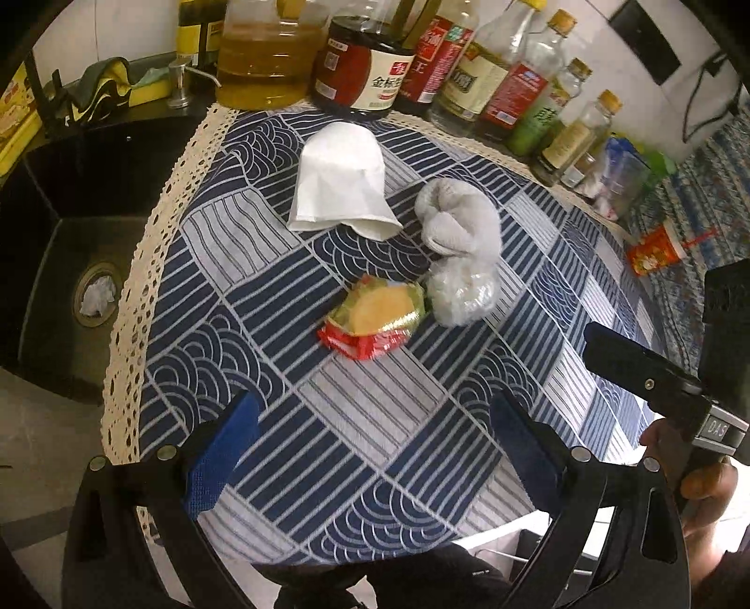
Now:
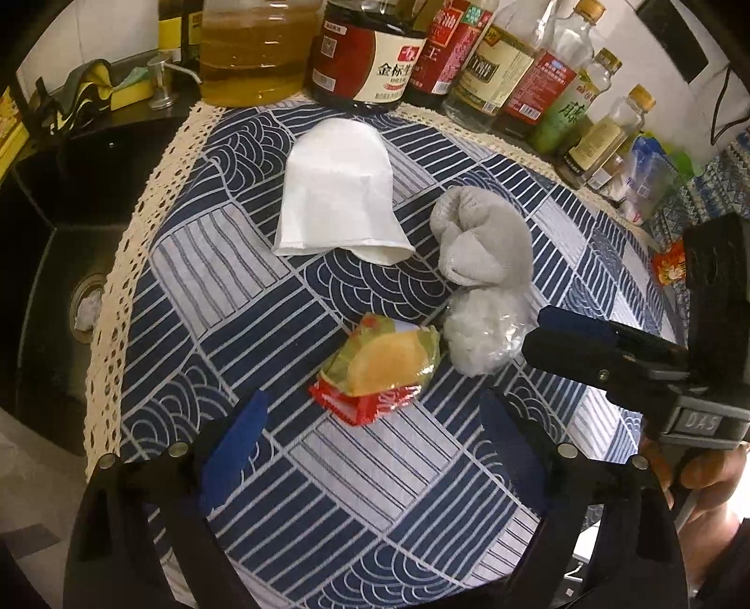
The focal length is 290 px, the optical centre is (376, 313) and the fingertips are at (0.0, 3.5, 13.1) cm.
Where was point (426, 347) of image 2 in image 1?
[413, 299]
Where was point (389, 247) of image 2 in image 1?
[383, 222]
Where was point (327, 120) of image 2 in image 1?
[330, 124]
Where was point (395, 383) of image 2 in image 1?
[389, 325]
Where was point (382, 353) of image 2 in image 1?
[377, 303]
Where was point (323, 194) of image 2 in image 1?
[329, 180]
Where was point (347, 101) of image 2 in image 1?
[345, 108]
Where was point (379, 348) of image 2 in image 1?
[375, 299]
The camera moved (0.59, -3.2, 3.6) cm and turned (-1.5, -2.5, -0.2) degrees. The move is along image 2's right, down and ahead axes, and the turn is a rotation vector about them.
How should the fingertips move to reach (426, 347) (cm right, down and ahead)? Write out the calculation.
Match in image 1: (413, 299)
Lens distortion: small
With the camera's turn undone = (413, 299) rotated by (1.5, 2.5, 0.2) degrees = (426, 291)
Shift in y = 291 - 347 = -56 px
Pixels from centre = 291 - 313 = -22 px
Depth = (focal length * move down - pixels from centre * move ahead) / shift = (290 * (-3.2) - (-22) * 3.6) / (-56) = (-928 - (-79.2)) / (-56) = -848.8 / (-56) = 15.2 cm
Right of the camera = (x - centre x) * depth / focal length = (426 - 376) * 15.2 / 290 = 2.6 cm
Down from the camera = (y - centre y) * depth / focal length = (347 - 313) * 15.2 / 290 = 1.8 cm
Offset = (right, down, depth) - fingertips = (2.6, 1.8, 15.2) - (0.0, 3.5, 13.1) = (2.6, -1.7, 2.1) cm
Between the fingers? no
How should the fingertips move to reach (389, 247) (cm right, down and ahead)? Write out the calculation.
Match in image 1: (383, 222)
Lens distortion: small
With the camera's turn undone = (383, 222) rotated by (1.5, 2.5, 0.2) degrees = (396, 213)
Shift in y = 213 - 247 = -34 px
Pixels from centre = 213 - 313 = -100 px
Depth = (focal length * move down - pixels from centre * move ahead) / shift = (290 * (-3.2) - (-100) * 3.6) / (-34) = (-928 - (-360)) / (-34) = -568 / (-34) = 16.7 cm
Right of the camera = (x - centre x) * depth / focal length = (389 - 376) * 16.7 / 290 = 0.7 cm
Down from the camera = (y - centre y) * depth / focal length = (247 - 313) * 16.7 / 290 = -3.8 cm
Offset = (right, down, depth) - fingertips = (0.7, -3.8, 16.7) - (0.0, 3.5, 13.1) = (0.7, -7.3, 3.6) cm
Between the fingers? no
